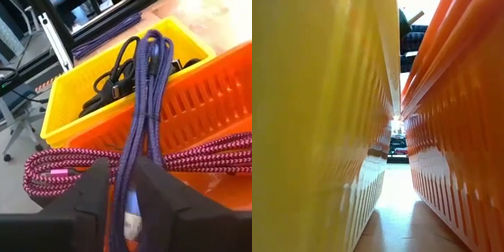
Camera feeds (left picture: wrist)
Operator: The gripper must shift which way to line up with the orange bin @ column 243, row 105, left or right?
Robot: Right.
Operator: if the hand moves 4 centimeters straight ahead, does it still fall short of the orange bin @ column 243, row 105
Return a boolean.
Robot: True
